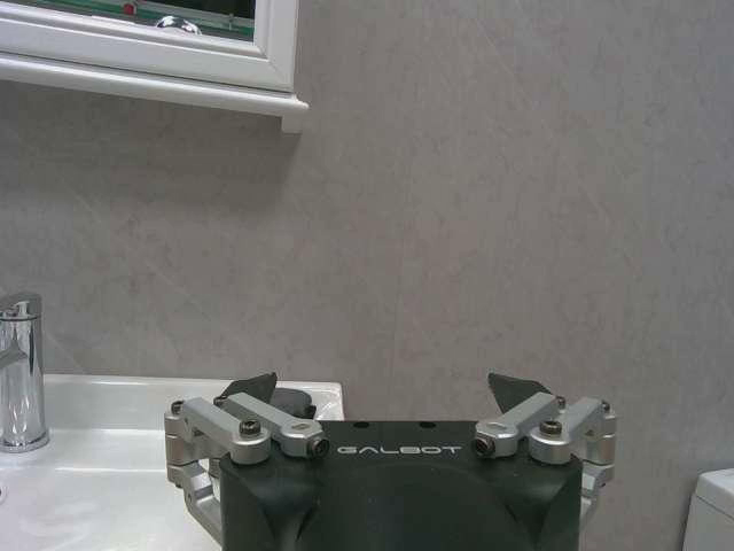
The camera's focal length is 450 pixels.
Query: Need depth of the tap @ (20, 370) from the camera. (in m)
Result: 0.524 m
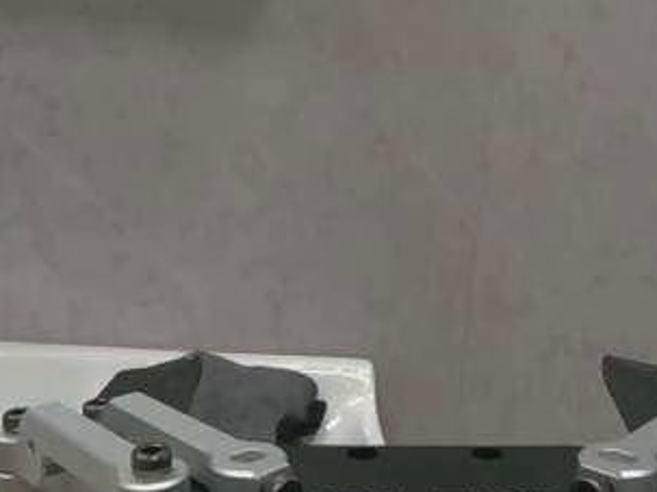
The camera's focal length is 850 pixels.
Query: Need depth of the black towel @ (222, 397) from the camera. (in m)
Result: 0.624 m
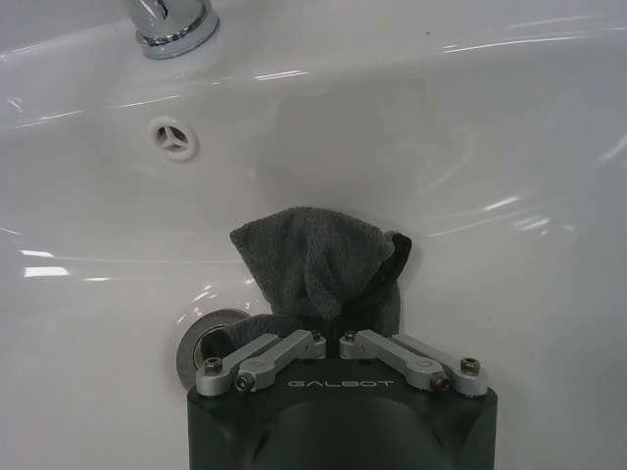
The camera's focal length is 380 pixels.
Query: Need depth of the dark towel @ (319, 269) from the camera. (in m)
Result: 0.188 m
